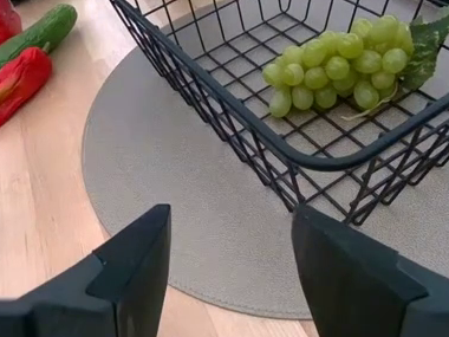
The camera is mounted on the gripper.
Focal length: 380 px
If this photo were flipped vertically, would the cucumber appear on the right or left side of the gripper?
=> left
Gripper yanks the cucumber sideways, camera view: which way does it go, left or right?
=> right
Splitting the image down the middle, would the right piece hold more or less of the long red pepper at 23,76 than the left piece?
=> less
